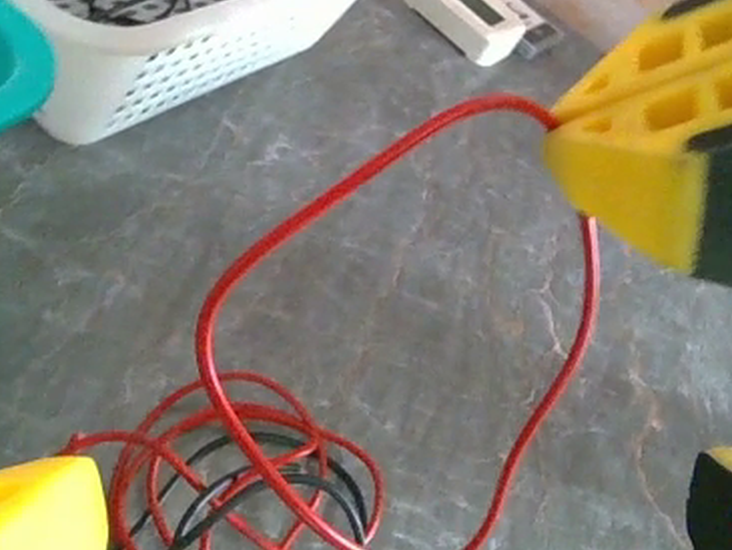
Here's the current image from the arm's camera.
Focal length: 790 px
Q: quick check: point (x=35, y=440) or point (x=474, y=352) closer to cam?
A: Point (x=35, y=440).
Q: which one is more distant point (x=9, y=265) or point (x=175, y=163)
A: Point (x=175, y=163) lies farther out.
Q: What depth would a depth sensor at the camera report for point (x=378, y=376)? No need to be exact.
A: It's about 378mm away.
